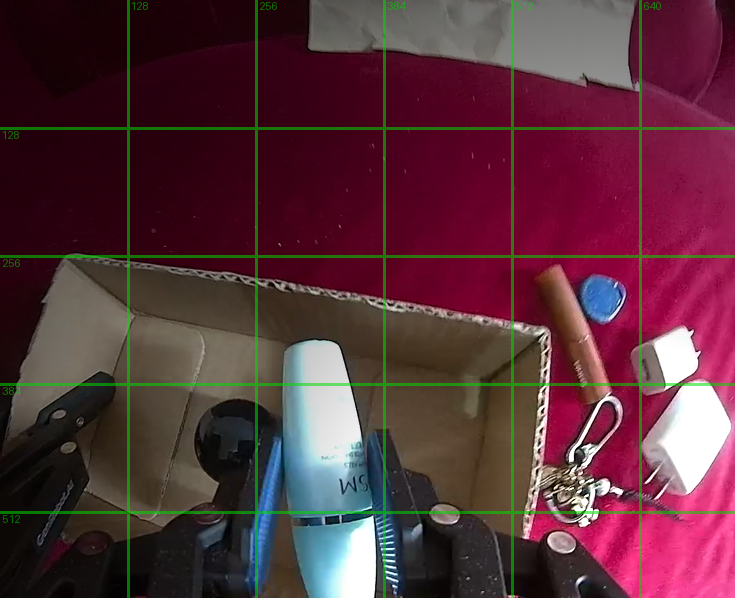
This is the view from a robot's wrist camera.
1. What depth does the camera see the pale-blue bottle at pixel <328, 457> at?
10.3 cm
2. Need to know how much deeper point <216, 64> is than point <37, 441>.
18.7 cm
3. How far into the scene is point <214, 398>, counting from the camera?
18.0 cm
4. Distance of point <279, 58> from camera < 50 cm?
Yep
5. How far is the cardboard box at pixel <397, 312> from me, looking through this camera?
12.9 cm
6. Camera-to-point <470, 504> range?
15.5 cm
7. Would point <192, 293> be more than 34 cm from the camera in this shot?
Nope
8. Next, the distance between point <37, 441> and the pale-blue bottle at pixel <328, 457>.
12.6 cm
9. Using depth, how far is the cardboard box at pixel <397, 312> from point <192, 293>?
8.6 cm
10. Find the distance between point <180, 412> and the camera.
17.7 cm
